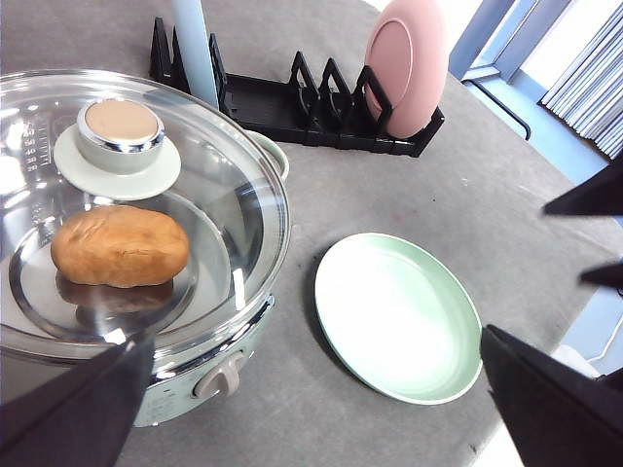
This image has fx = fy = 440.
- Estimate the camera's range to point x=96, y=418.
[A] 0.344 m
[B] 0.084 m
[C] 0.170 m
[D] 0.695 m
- B
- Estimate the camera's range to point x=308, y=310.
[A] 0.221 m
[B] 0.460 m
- B
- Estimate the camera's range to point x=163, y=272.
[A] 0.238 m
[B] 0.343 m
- B
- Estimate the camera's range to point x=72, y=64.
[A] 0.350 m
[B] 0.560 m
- B
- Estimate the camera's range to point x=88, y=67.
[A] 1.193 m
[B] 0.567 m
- B
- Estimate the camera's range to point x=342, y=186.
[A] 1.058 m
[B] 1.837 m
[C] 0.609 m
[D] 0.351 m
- C
